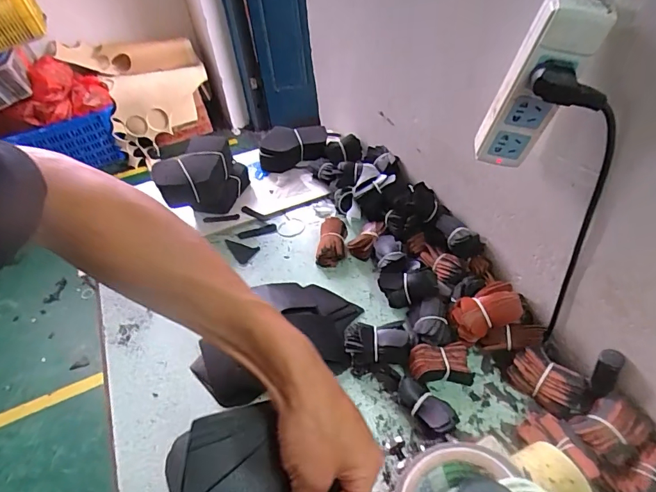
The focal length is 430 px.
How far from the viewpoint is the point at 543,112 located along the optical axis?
1.356ft

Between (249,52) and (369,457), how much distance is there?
6.465 feet

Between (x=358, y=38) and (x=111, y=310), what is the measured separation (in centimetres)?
69.3

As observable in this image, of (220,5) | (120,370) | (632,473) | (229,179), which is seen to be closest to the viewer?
(632,473)

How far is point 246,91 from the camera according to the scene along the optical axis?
2.091 meters

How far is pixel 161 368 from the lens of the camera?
22.80 inches

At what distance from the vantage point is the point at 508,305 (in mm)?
544

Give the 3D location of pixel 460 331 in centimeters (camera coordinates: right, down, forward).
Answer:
(17.3, 11.2, 56.2)

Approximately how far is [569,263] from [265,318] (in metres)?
0.383

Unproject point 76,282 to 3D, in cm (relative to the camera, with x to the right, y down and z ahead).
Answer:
(-99.1, 14.5, 171.2)

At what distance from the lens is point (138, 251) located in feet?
0.969

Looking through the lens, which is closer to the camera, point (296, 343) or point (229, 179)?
point (296, 343)

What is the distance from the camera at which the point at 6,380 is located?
1.434 m

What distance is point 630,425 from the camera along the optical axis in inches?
17.99

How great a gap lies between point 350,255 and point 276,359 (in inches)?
16.40

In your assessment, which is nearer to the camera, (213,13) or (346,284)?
(346,284)

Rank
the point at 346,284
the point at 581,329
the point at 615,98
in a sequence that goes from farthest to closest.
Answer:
the point at 346,284 > the point at 581,329 > the point at 615,98

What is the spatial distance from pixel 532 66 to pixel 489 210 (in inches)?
9.57

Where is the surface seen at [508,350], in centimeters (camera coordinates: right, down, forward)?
(23.1, 13.3, 55.1)

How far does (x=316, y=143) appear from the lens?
2.874 feet

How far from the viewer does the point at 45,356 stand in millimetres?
1492

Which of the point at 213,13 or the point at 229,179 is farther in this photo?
the point at 213,13

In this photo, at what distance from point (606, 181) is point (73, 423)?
152.9 centimetres
